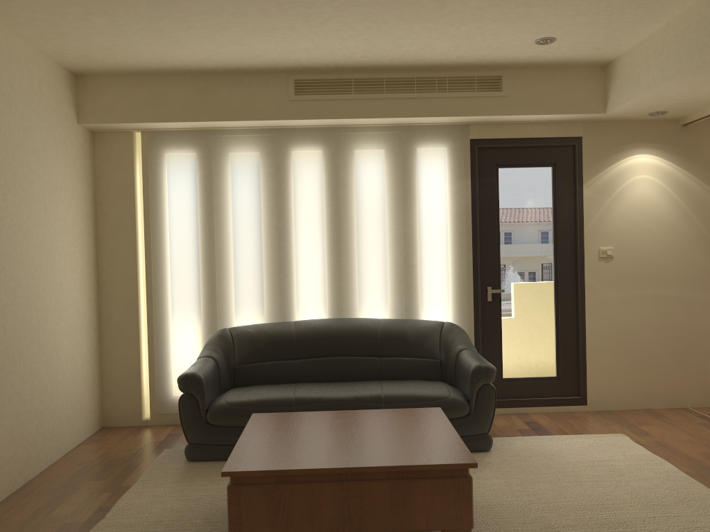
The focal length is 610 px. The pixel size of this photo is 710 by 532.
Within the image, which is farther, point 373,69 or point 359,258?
point 359,258

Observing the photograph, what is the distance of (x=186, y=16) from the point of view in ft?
12.8

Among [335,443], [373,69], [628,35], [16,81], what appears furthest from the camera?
[373,69]

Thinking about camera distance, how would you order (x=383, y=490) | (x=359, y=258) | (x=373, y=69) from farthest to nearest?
(x=359, y=258) > (x=373, y=69) > (x=383, y=490)

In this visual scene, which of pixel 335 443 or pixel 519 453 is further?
pixel 519 453

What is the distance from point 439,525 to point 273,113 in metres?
3.51

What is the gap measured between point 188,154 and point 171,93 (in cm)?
54

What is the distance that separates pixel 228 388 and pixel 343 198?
1895 millimetres

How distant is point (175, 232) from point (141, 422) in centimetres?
171

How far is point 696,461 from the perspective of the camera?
4.17 metres

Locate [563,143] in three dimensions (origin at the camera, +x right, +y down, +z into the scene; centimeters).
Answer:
(186, -109, 549)

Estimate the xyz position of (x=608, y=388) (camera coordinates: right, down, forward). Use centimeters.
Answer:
(228, 111, 554)

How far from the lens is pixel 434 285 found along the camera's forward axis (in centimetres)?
546

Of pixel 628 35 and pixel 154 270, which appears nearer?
pixel 628 35

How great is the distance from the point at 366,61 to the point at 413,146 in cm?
90

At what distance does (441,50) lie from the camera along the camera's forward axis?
467 cm

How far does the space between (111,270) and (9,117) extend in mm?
1725

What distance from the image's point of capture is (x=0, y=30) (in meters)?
3.93

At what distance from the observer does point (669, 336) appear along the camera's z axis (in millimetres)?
5550

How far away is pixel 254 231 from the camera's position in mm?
5412

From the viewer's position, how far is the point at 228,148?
539cm

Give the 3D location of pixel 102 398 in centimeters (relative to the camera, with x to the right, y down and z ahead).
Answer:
(-223, 117, 542)

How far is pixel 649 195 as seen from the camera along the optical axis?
552 cm
